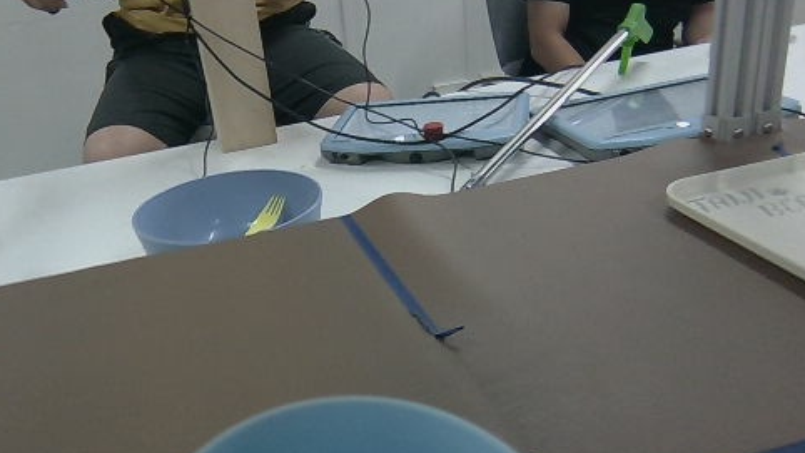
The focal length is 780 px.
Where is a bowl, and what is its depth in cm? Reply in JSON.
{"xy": [211, 209], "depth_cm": 86.7}
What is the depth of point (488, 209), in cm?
68.0
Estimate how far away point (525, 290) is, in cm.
55.1
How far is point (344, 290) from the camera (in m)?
0.586
